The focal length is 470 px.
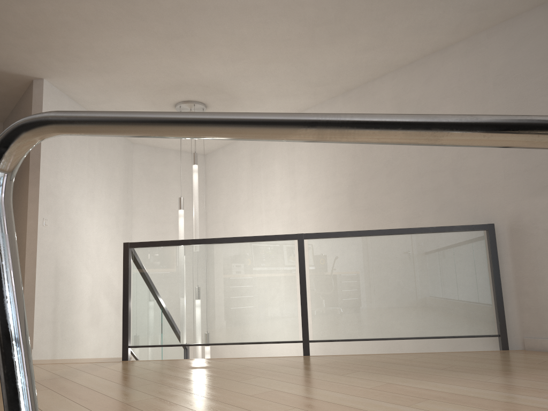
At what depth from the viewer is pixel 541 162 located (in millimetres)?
3707

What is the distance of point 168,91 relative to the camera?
5.17 m

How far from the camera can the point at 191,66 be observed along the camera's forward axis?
15.1 feet

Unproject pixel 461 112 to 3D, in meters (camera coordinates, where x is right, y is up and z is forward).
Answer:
(1.69, 0.83, 4.26)

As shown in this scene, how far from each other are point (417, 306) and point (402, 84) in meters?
2.25

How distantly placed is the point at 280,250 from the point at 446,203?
1.59m

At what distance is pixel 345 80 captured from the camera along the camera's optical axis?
200 inches

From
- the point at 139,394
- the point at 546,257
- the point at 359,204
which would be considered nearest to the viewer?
the point at 139,394

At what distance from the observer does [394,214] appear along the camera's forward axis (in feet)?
15.6

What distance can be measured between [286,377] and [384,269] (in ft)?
4.43

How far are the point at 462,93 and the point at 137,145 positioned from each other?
181 inches

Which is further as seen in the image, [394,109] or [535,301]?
[394,109]

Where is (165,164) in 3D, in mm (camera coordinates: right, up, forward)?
(-1651, 632, 7232)

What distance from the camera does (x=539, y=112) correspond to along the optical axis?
3.75 m

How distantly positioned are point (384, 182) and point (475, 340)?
5.65 feet

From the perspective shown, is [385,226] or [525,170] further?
[385,226]

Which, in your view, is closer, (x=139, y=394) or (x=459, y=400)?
(x=459, y=400)

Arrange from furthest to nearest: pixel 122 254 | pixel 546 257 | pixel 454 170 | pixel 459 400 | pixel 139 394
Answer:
pixel 122 254 → pixel 454 170 → pixel 546 257 → pixel 139 394 → pixel 459 400

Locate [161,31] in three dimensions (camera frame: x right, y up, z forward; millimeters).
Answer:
(-934, 1447, 3953)

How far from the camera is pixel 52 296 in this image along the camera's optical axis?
15.3ft

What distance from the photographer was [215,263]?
4.08 m

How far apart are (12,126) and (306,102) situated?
5.55m

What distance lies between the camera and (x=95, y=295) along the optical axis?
5.54 meters
